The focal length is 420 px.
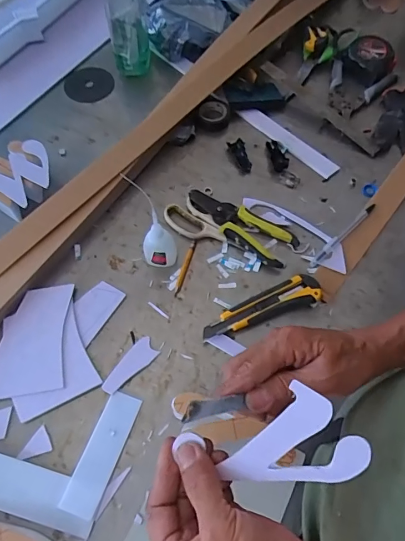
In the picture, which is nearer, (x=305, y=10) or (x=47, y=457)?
(x=47, y=457)

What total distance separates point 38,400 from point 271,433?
322mm

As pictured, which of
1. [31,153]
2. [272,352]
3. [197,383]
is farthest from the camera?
[31,153]

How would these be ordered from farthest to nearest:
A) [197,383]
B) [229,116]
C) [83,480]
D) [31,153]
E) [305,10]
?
1. [305,10]
2. [229,116]
3. [31,153]
4. [197,383]
5. [83,480]

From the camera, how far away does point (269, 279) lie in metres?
0.589

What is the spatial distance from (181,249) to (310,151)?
27.7 centimetres

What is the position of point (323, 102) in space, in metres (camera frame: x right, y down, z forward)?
(0.212, -0.294, 0.729)

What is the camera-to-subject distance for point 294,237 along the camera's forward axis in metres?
0.598

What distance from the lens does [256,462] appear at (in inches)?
11.52

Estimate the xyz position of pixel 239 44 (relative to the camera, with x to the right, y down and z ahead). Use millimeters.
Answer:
(65, -399, 734)

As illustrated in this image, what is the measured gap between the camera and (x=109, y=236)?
608 mm

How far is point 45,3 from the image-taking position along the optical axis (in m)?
0.752

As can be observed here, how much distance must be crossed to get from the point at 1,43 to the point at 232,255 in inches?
23.85

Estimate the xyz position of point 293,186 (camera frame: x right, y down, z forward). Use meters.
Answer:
(0.143, -0.131, 0.654)

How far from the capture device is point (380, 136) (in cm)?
69.3

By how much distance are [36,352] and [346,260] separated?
43.6 centimetres

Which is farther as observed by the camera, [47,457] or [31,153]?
[31,153]

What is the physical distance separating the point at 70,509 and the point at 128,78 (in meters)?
0.682

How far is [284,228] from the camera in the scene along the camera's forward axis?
61.6 centimetres

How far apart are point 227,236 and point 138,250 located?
0.129 m

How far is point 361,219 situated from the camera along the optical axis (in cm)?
61.5

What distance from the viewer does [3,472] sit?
45.2 centimetres
